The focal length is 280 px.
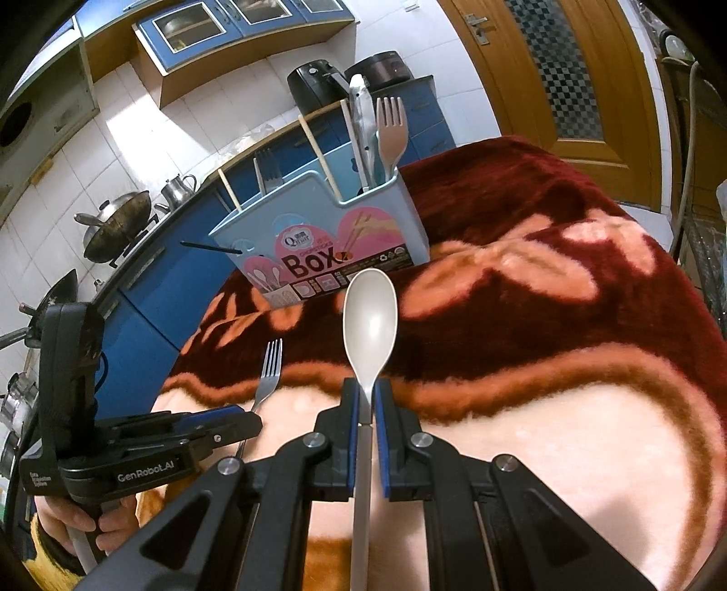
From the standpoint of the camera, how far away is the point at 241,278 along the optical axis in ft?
1.430

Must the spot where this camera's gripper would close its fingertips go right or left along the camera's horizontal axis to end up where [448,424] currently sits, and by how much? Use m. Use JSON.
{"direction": "right", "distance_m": 0.040}

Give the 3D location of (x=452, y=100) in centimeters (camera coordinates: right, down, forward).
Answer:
(46.5, -113.2, 109.5)

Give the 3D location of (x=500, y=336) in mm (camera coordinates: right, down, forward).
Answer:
(77, 12, 144)

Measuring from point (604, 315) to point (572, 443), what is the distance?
0.247 ft

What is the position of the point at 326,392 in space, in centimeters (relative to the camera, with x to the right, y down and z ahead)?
(-2.5, 5.1, 17.9)

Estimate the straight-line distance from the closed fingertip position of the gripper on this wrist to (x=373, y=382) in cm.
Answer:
1.1

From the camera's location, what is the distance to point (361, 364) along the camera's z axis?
12.7 centimetres

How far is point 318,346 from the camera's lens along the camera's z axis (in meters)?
0.215

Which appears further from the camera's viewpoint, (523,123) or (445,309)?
(523,123)

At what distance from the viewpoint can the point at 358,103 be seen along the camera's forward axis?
192 millimetres

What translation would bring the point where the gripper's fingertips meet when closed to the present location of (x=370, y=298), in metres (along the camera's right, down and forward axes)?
(0.002, -0.045, 0.011)

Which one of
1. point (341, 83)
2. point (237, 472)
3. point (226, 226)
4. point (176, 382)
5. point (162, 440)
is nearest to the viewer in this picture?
point (237, 472)

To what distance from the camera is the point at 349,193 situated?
0.254 m

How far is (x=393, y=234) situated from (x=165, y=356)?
0.746 metres

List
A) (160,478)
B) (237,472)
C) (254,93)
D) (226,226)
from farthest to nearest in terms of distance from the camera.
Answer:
(254,93) > (226,226) > (160,478) > (237,472)

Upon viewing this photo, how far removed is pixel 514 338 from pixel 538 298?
0.034 meters

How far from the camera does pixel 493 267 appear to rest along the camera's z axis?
182 millimetres

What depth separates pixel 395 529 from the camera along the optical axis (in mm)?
99

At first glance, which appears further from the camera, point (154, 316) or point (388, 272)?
point (154, 316)

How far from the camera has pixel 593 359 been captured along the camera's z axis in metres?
0.103

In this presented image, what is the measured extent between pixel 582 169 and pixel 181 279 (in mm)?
1688

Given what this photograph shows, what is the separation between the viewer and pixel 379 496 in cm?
11.5

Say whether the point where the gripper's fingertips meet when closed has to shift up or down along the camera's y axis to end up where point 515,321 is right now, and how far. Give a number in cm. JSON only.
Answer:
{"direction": "up", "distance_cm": 3.3}

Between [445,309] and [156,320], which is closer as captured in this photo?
[445,309]

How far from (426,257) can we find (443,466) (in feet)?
0.658

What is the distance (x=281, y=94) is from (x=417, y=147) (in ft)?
2.568
